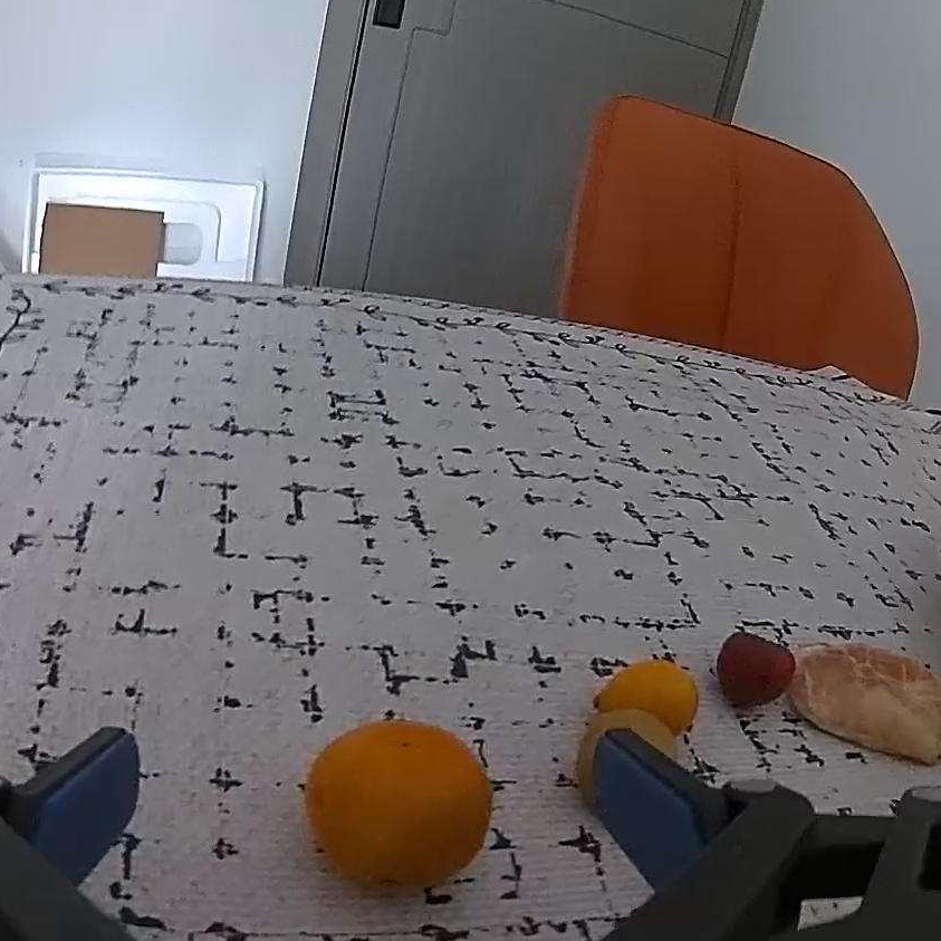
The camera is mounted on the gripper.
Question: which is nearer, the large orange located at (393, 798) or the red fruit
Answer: The large orange.

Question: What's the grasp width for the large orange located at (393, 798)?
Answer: 3.9 cm.

